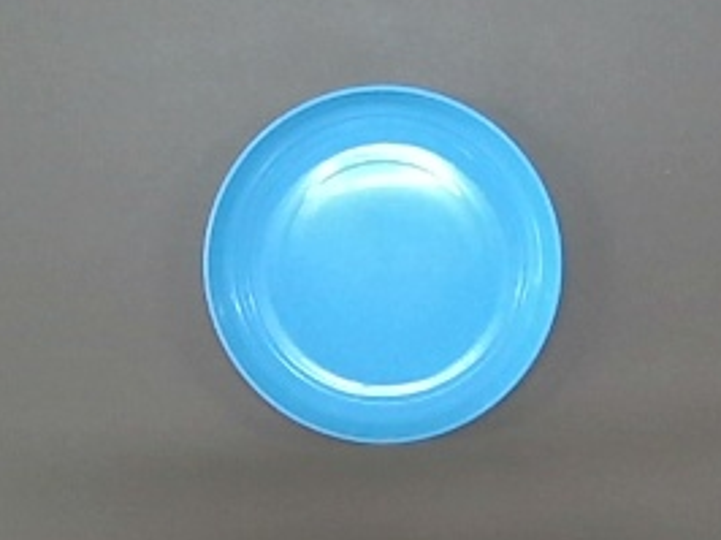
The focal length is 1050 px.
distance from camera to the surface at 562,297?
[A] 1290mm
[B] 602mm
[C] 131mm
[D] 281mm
[B]
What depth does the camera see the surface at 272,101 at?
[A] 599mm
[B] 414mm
[A]
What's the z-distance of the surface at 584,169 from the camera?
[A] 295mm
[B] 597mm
[B]
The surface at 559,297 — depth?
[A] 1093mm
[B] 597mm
[B]
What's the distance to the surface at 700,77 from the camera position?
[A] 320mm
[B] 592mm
[B]
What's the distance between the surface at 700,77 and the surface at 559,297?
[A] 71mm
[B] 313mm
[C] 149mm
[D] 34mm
[C]
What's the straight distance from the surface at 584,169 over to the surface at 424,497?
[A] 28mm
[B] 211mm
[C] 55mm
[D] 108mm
[B]
